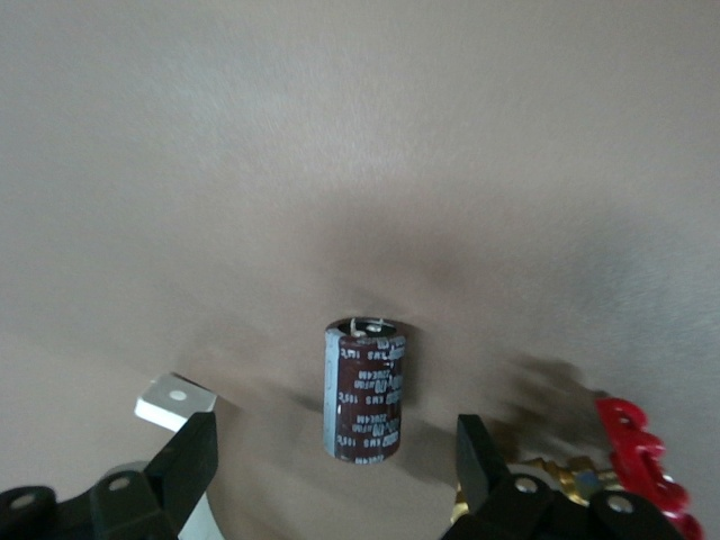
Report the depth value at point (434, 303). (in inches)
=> Close to 6.6 inches.
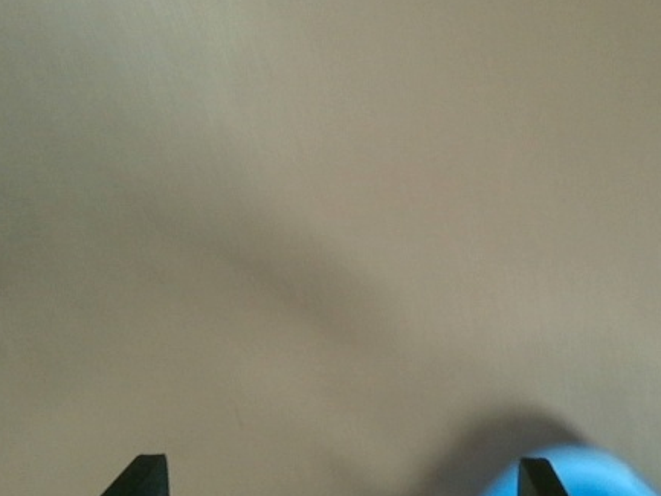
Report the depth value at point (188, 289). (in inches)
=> Close to 10.1 inches.
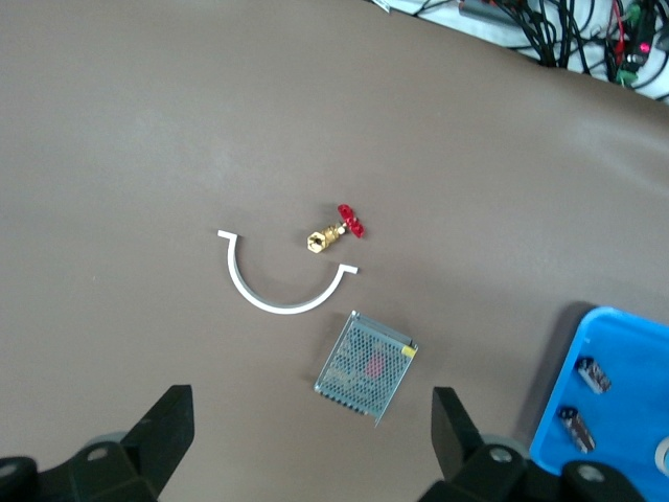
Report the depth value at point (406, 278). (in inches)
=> Close to 23.1 inches.
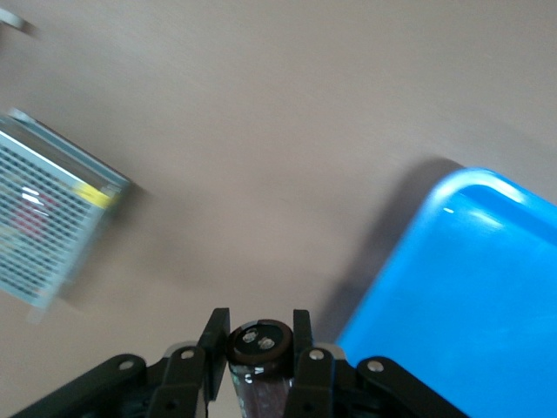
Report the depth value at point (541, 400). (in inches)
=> Close to 13.2 inches.
